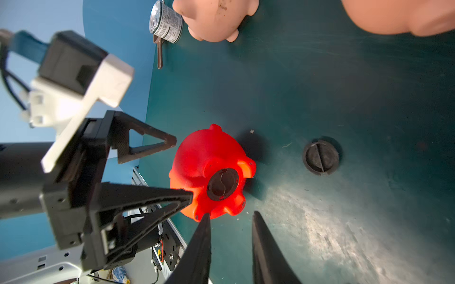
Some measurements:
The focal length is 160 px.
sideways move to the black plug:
left by 0.006 m
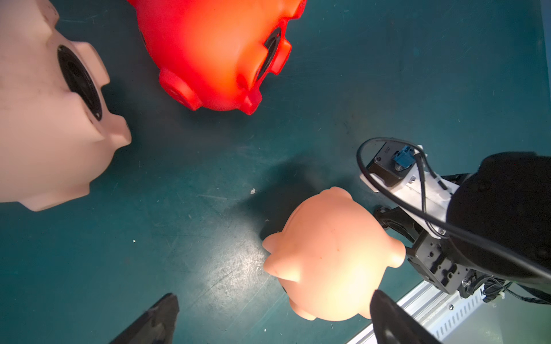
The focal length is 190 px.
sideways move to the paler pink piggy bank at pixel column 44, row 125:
left by 0.116 m
